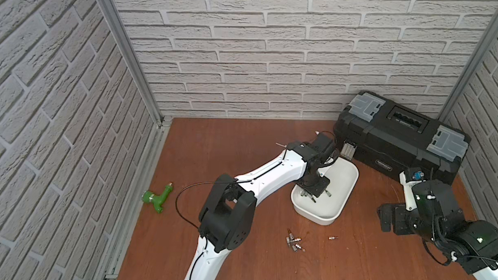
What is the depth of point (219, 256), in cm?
58.2
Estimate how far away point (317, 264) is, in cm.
86.4
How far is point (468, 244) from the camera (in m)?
0.48
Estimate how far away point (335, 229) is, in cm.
93.1
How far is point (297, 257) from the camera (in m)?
0.88
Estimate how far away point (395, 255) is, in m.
0.89
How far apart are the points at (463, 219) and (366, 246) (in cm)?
39.7
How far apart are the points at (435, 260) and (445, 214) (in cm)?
12.1
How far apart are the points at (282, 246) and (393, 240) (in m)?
0.34
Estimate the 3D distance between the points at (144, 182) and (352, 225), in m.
0.74
